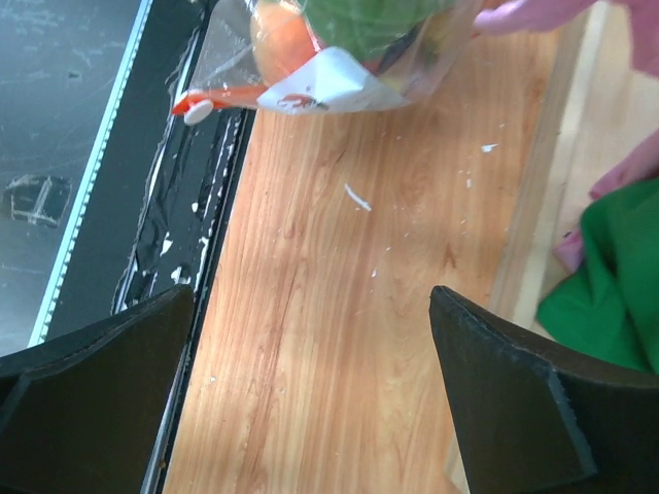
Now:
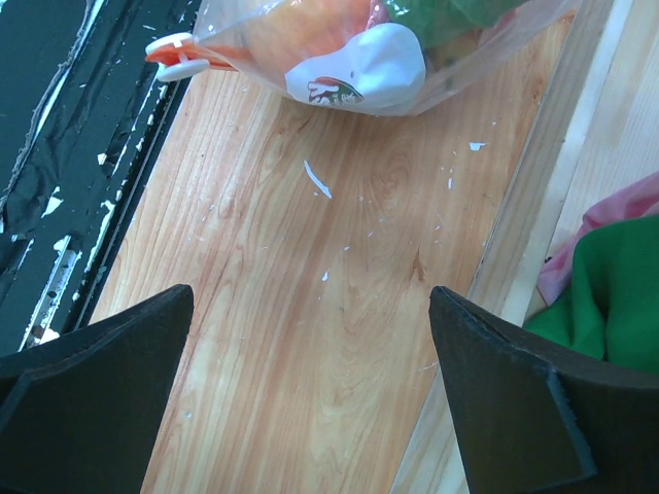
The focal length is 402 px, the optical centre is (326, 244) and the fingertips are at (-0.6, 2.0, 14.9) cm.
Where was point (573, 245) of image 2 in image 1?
[581, 218]
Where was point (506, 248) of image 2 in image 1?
[522, 230]
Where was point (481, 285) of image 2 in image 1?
[506, 264]
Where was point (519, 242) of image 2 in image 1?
[532, 224]
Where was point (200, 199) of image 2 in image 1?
[269, 226]
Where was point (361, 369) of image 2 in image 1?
[414, 344]
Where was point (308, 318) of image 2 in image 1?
[364, 308]
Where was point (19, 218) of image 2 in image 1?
[145, 258]
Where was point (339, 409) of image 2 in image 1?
[399, 378]
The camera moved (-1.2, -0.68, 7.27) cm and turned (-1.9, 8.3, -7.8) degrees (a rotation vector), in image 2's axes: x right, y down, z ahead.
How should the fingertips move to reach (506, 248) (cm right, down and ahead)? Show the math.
Same point in image 1: (522, 230)
Lens distortion: small
Corrected for the turn = (522, 230) rotated by (1.9, -8.3, 7.8) degrees = (455, 239)
Parallax in x = 455 - 506 = -51 px
Pixels from centre = 455 - 326 = 129 px
Depth = (focal length * move right - pixels from centre * move ahead) / parallax = (402 * (-1.2) - 129 * 7.27) / (-51) = (-482.4 - 937.83) / (-51) = -1420.23 / (-51) = 27.8 cm
Right of the camera = (x - centre x) * depth / focal length = (506 - 326) * 27.8 / 402 = 12.4 cm
Down from the camera = (y - centre y) * depth / focal length = (248 - 244) * 27.8 / 402 = 0.3 cm
Offset = (right, down, depth) - fingertips = (12.4, 0.3, 27.8) - (-0.6, 2.0, 14.9) = (13.0, -1.7, 12.9) cm
Between the fingers? no
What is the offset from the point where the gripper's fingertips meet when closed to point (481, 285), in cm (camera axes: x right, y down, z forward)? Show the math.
Same point in image 1: (506, 264)
Lens distortion: small
Corrected for the turn = (506, 264) rotated by (1.9, -8.3, 7.8) degrees = (437, 269)
Parallax in x = 437 - 481 = -44 px
Pixels from centre = 437 - 326 = 111 px
Depth = (focal length * move right - pixels from centre * move ahead) / parallax = (402 * (-1.2) - 111 * 7.27) / (-44) = (-482.4 - 806.97) / (-44) = -1289.37 / (-44) = 29.3 cm
Right of the camera = (x - centre x) * depth / focal length = (481 - 326) * 29.3 / 402 = 11.3 cm
Down from the camera = (y - centre y) * depth / focal length = (285 - 244) * 29.3 / 402 = 3.0 cm
Offset = (right, down, depth) - fingertips = (11.3, 3.0, 29.3) - (-0.6, 2.0, 14.9) = (11.9, 1.0, 14.4) cm
Between the fingers? no
